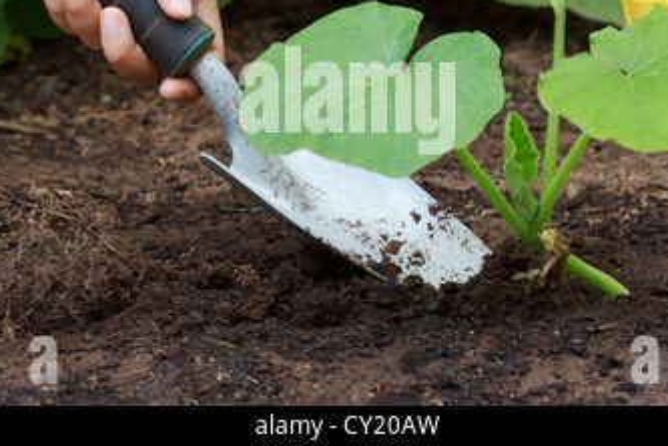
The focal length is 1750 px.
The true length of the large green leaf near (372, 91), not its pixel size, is 9.0 centimeters.
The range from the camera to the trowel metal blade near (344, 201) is 69.8 centimeters.
